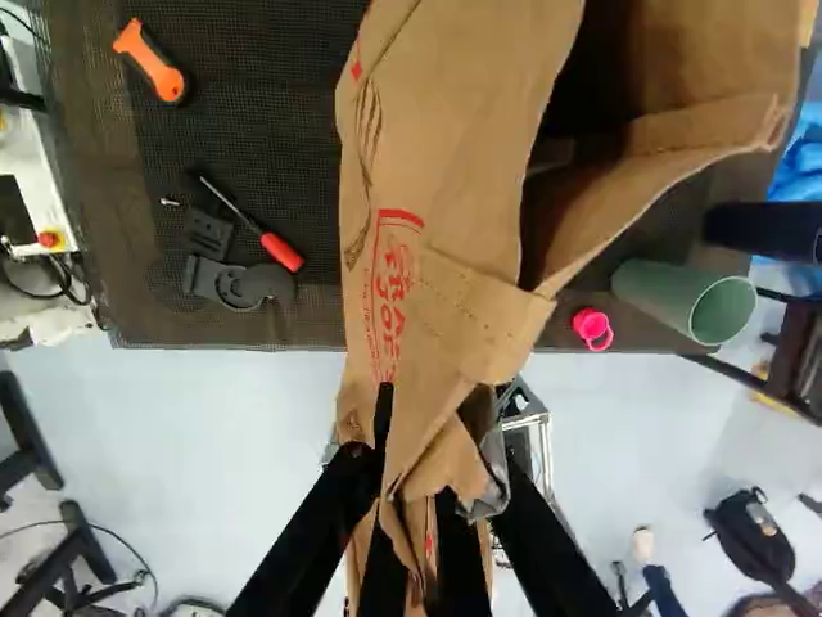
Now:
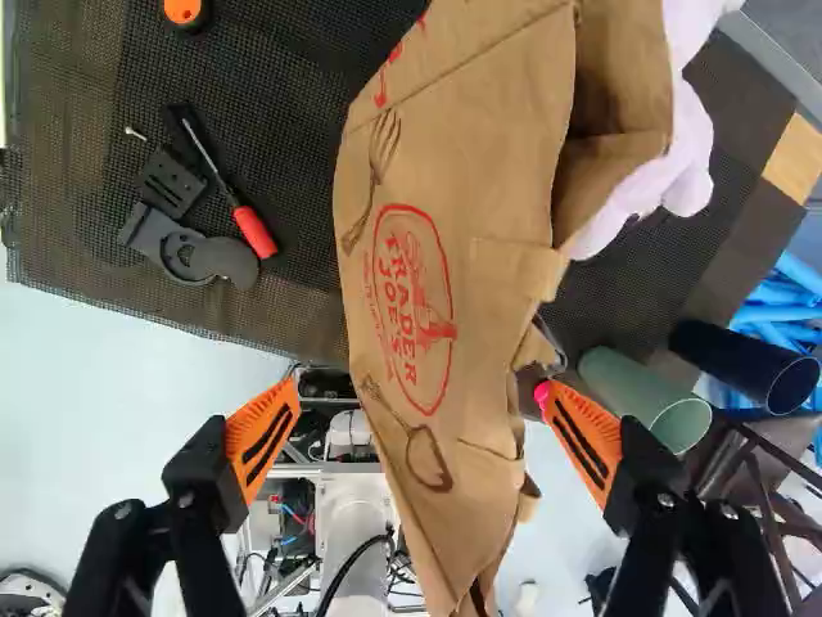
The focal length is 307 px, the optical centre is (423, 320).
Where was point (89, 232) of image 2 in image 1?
[161, 291]
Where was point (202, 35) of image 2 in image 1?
[192, 103]
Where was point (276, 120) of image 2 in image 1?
[269, 151]
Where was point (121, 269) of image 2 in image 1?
[193, 314]
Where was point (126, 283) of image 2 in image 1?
[199, 324]
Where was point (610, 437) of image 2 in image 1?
moved
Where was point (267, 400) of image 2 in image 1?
moved
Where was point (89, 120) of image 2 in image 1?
[133, 203]
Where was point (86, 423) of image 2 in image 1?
[204, 462]
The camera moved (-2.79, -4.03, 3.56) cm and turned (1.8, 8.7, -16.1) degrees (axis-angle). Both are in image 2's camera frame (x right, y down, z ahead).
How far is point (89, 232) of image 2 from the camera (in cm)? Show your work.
Same point in image 1: (161, 291)
Lens distortion: too large to triangulate
Depth by eye ≈ 36.8 cm
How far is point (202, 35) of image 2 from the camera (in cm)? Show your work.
Same point in image 1: (192, 103)
Lens distortion: too large to triangulate
Depth by eye ≈ 31.8 cm
